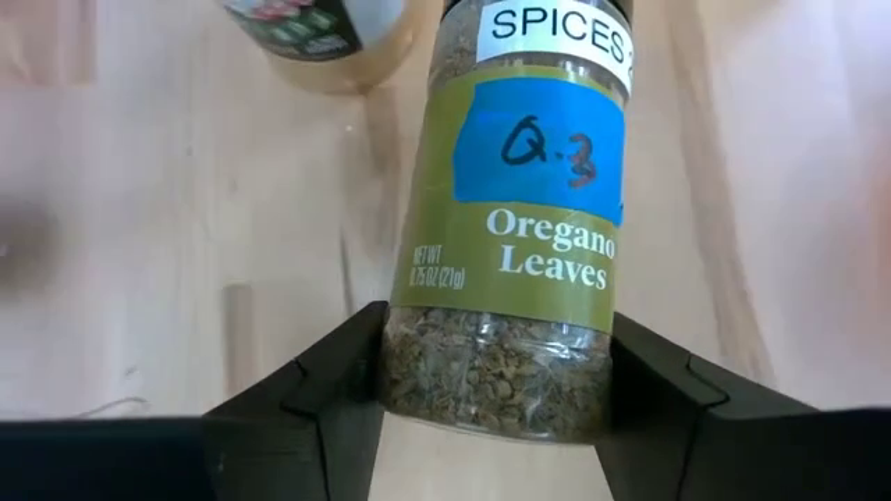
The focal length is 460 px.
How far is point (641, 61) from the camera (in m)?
0.153
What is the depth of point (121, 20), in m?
0.167
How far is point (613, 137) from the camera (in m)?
0.087
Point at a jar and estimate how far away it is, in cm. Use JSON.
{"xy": [496, 362], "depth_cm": 7.3}
